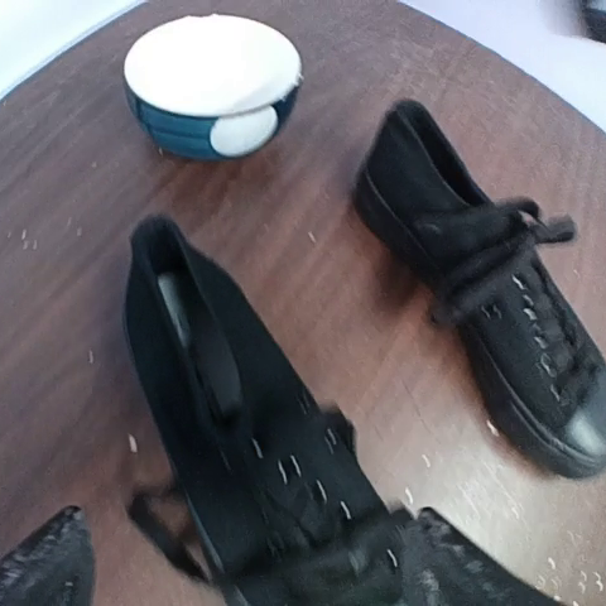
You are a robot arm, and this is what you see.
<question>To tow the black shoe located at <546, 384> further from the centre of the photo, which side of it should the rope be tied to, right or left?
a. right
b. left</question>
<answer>a</answer>
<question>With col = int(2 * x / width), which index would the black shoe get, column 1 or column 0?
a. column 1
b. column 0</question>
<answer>a</answer>
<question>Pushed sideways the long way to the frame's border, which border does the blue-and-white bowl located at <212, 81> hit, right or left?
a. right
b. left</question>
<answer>a</answer>
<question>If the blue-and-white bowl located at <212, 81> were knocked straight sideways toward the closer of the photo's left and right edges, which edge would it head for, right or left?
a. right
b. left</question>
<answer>b</answer>
